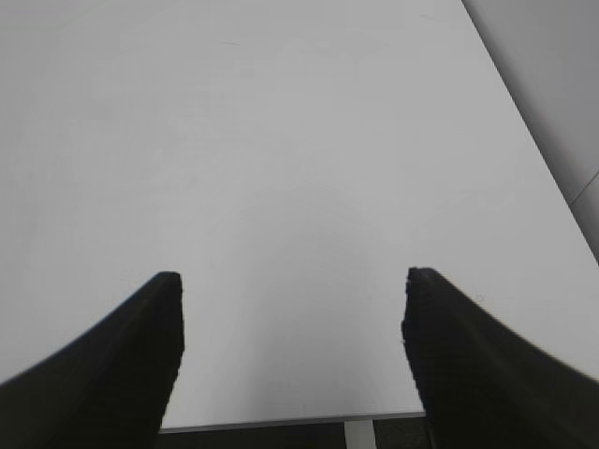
Relative to the camera, the spot at x=81, y=267 sits at a depth of 38 centimeters.
The range from the camera to the spot at x=553, y=150 is 52 centimeters.
Depth-wise, of the spot at x=233, y=253 and the spot at x=206, y=46, the nearer is the spot at x=233, y=253.
The spot at x=364, y=93 appears at a camera distance of 53 centimeters.
